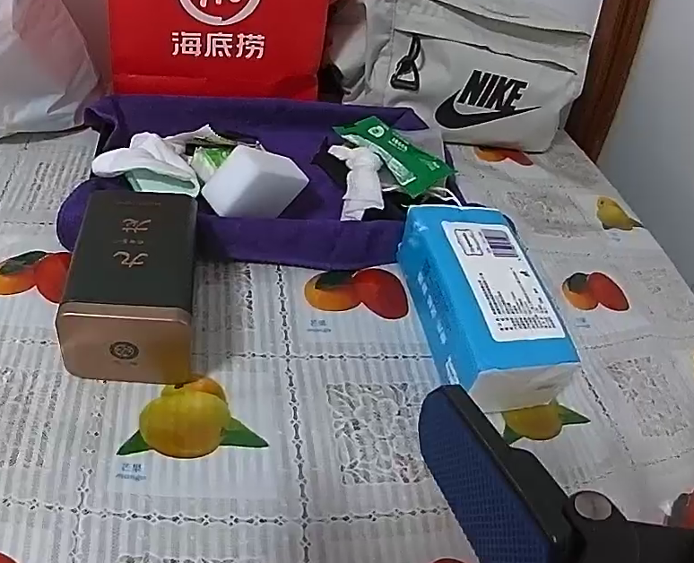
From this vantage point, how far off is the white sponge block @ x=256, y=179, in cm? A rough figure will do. About 39 centimetres.
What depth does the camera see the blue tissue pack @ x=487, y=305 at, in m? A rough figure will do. Somewhere near 0.36 metres.
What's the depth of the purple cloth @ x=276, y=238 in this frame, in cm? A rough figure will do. Around 41 centimetres.
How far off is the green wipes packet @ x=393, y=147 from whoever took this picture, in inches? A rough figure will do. That's 20 inches.
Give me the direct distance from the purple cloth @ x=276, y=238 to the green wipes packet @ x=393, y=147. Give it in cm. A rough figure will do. ~16 centimetres
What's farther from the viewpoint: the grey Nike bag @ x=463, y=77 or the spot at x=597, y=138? The spot at x=597, y=138 is more distant.
